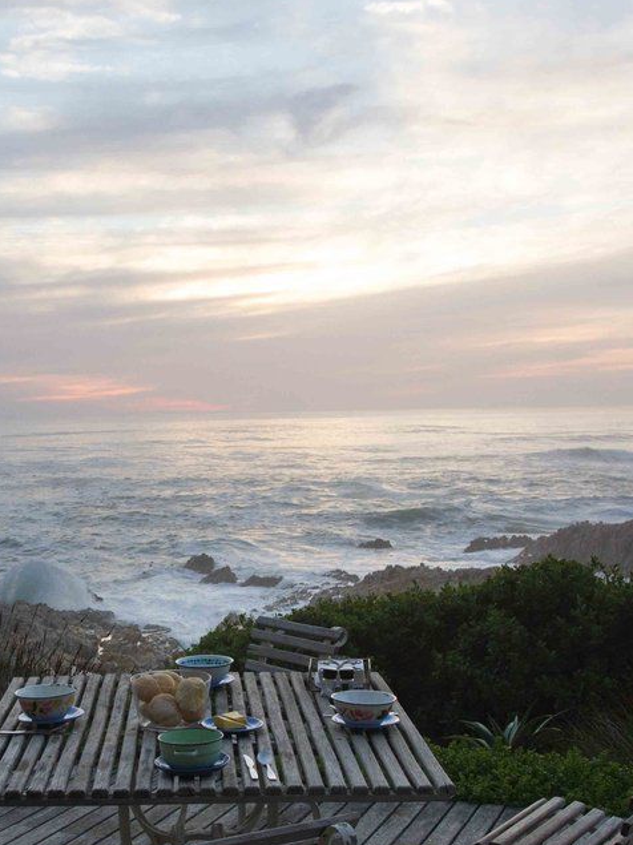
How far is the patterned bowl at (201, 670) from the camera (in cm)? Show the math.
Endpoints: (174, 666), (232, 670)
True span ≈ 24.5 cm
Span in pixels = sqrt((232 - 174)^2 + (670 - 666)^2) = 58 px
Focal length ≈ 980 px
Depth = focal length * true span / span in pixels = 980 * 24.5 / 58 = 414.0 cm
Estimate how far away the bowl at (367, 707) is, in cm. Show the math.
Endpoints: (330, 703), (395, 700)
True span ≈ 23.4 cm
Span in pixels = sqrt((395 - 330)^2 + (703 - 700)^2) = 65 px
Depth = focal length * true span / span in pixels = 980 * 23.4 / 65 = 352.8 cm
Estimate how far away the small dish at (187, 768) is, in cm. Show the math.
Endpoints: (154, 766), (227, 763)
True span ≈ 22.8 cm
Span in pixels = sqrt((227 - 154)^2 + (766 - 763)^2) = 73 px
Depth = focal length * true span / span in pixels = 980 * 22.8 / 73 = 306.1 cm
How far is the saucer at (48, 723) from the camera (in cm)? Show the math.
Endpoints: (16, 725), (83, 714)
True span ≈ 24.8 cm
Span in pixels = sqrt((83 - 16)^2 + (725 - 714)^2) = 68 px
Depth = focal length * true span / span in pixels = 980 * 24.8 / 68 = 357.4 cm
